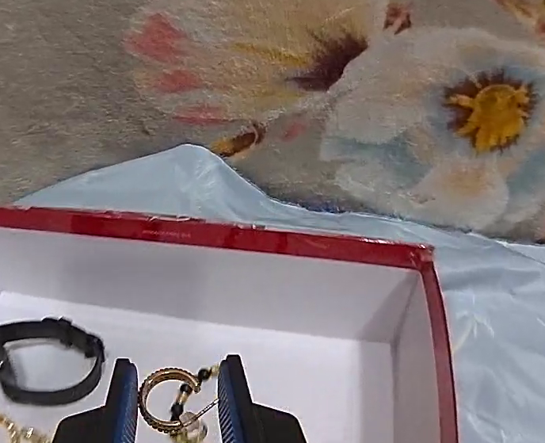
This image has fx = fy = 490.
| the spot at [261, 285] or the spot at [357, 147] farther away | The spot at [357, 147] |
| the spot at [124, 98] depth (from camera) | 354 mm |
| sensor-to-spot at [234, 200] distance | 361 mm |
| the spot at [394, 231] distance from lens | 371 mm |
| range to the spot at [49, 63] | 333 mm |
